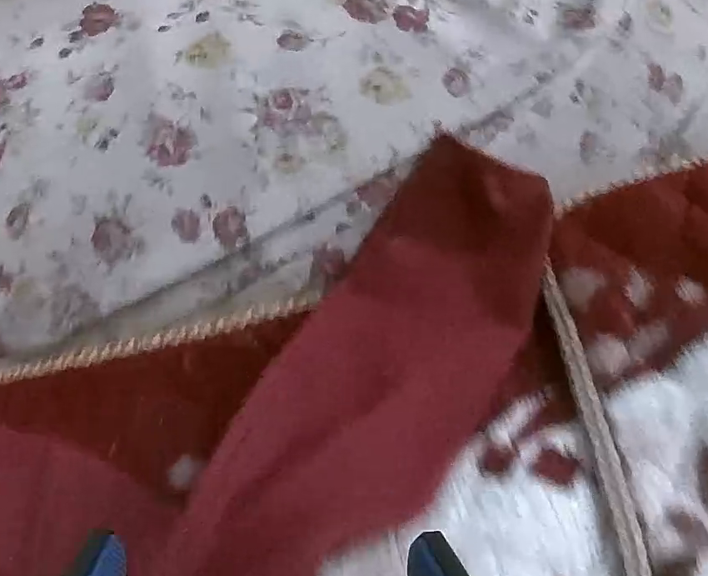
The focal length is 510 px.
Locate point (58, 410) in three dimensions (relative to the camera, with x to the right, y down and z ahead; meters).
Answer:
(-0.171, 0.066, 0.256)

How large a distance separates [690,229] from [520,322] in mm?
116

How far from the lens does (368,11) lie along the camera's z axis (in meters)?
0.274

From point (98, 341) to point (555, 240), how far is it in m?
0.271

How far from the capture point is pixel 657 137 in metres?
0.297

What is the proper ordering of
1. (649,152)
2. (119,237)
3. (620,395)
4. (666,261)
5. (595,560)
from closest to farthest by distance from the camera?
(595,560)
(620,395)
(666,261)
(119,237)
(649,152)

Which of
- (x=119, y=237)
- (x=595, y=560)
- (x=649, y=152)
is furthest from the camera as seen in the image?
(x=649, y=152)

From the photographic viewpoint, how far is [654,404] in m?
0.201

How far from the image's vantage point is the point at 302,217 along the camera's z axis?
27.8 centimetres

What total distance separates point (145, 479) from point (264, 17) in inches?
10.24

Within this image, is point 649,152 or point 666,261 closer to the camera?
point 666,261

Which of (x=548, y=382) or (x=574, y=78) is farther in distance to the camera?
(x=574, y=78)

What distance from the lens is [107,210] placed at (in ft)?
0.854

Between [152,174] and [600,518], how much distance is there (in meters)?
0.274

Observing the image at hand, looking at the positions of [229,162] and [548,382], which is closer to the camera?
[548,382]

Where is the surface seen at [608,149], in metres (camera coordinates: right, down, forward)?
(0.163, -0.095, 0.292)

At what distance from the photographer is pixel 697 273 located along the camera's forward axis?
22.7 cm

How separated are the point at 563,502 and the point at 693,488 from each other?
6.0 centimetres

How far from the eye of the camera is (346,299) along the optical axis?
266mm

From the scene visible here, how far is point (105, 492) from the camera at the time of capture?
0.184 metres

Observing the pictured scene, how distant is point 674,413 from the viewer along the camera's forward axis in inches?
7.65

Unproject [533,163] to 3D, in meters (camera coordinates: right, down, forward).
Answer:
(0.108, -0.077, 0.288)

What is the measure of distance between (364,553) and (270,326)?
0.475 ft
